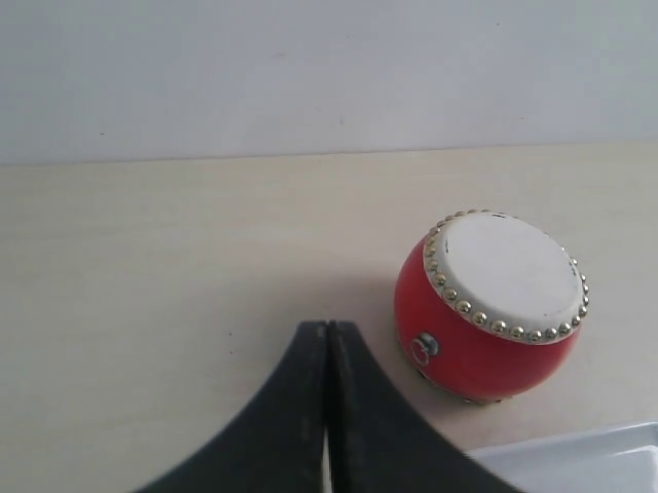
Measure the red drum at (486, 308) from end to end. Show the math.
Actual span ≈ 15.1 cm
Opposite edges: (446, 390), (528, 225)
Apparent span = √((528 - 446)² + (390 - 225)²) = 184 px
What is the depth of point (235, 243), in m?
0.506
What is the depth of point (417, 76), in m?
0.604
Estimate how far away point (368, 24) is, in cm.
53.9
